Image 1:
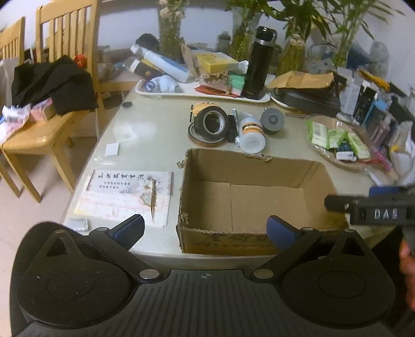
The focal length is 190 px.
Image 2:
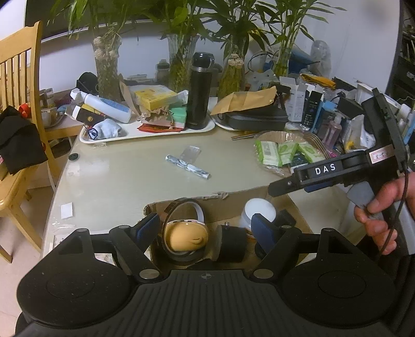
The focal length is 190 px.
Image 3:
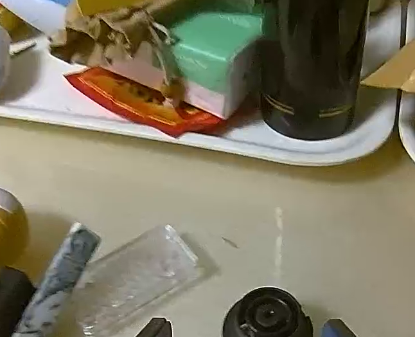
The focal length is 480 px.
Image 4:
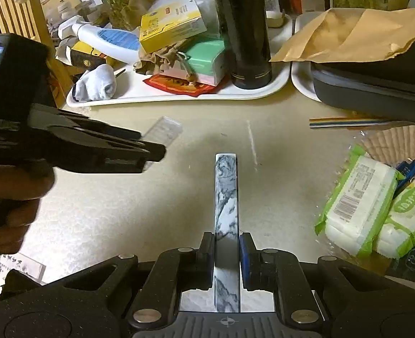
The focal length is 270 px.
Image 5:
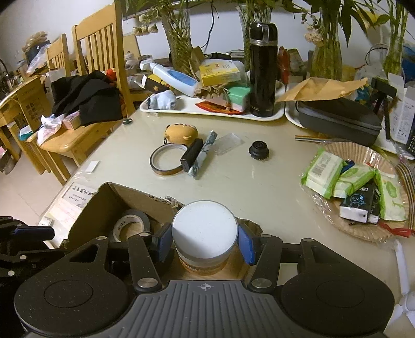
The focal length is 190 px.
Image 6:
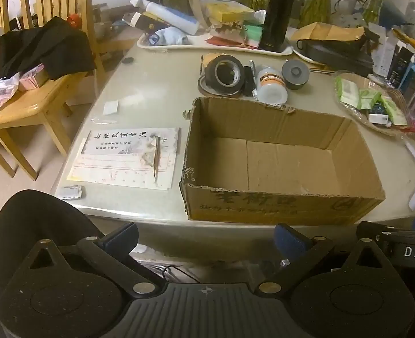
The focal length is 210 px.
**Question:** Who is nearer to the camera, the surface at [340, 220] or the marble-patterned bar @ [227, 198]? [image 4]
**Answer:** the marble-patterned bar @ [227, 198]

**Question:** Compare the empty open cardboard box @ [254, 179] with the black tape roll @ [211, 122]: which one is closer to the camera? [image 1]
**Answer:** the empty open cardboard box

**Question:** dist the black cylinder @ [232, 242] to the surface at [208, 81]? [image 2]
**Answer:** 44.3 centimetres

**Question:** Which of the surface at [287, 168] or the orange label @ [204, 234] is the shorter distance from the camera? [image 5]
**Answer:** the orange label @ [204, 234]

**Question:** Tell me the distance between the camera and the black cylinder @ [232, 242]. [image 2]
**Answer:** 26.0 centimetres

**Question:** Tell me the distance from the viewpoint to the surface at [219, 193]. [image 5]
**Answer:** 33.1 centimetres

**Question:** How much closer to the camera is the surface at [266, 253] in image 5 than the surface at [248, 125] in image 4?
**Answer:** 26.8 centimetres

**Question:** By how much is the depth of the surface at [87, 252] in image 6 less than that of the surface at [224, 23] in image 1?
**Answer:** 81.6 centimetres

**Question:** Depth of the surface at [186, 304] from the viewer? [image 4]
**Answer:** 23.6 centimetres

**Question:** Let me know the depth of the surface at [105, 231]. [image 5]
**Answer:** 27.5 centimetres

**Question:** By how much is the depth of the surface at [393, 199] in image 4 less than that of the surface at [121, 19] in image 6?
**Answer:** 65.4 centimetres

